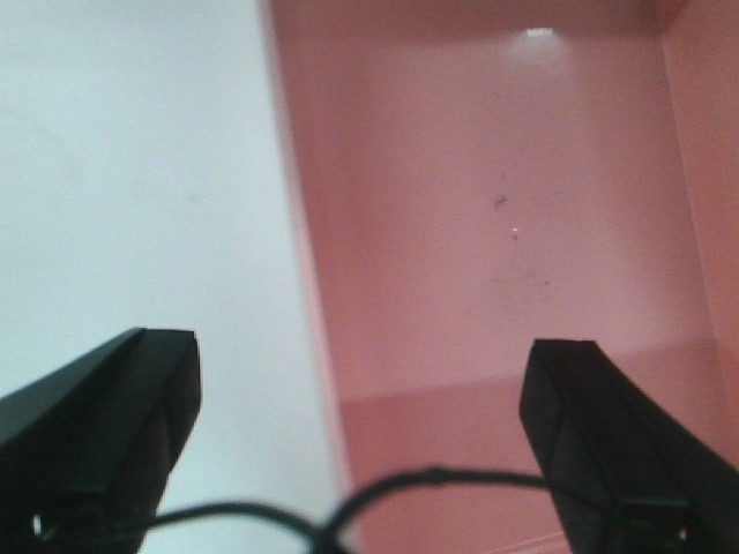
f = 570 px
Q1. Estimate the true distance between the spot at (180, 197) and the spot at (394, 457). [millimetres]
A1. 169

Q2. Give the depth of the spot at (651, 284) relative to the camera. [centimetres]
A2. 32.5

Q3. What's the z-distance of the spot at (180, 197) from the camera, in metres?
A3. 0.289

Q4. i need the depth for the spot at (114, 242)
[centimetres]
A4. 28.3

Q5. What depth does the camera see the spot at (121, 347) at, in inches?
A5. 4.1

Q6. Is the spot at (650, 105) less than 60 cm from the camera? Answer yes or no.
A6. yes

